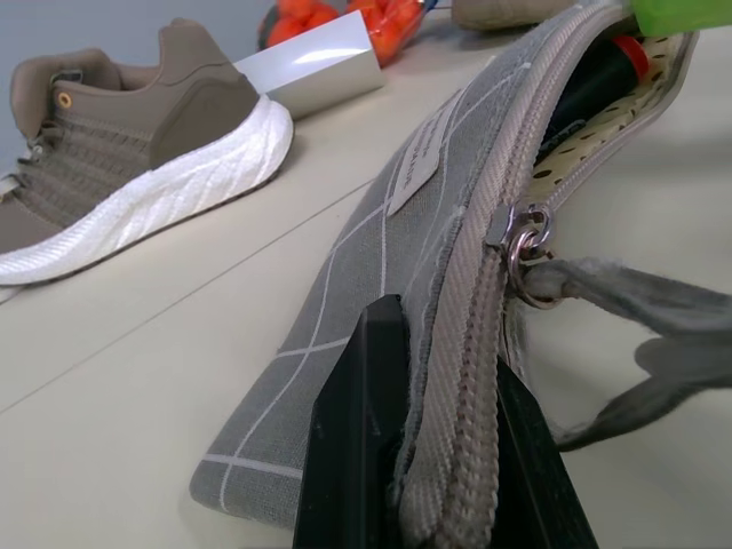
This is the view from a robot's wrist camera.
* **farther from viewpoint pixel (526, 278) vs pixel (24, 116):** pixel (24, 116)
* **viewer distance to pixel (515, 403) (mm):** 64
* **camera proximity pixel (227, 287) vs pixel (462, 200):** pixel (462, 200)
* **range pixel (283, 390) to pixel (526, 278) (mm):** 78
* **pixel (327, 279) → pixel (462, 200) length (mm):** 75
